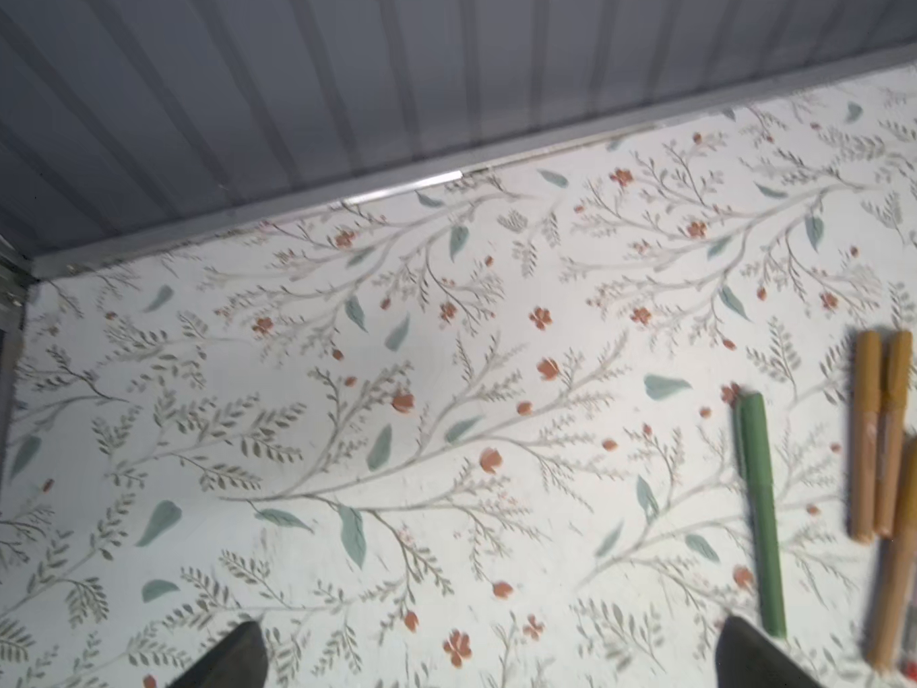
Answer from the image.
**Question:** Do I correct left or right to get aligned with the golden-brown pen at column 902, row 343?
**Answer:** right

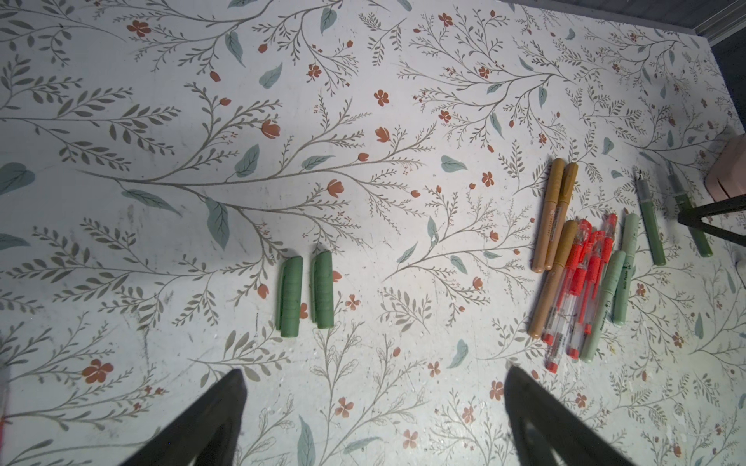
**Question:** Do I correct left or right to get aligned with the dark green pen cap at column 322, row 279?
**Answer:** left

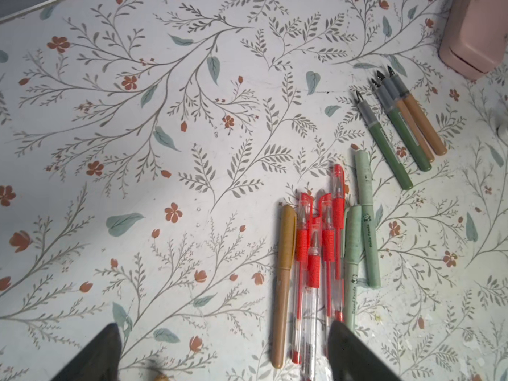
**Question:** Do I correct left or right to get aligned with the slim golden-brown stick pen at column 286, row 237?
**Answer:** right

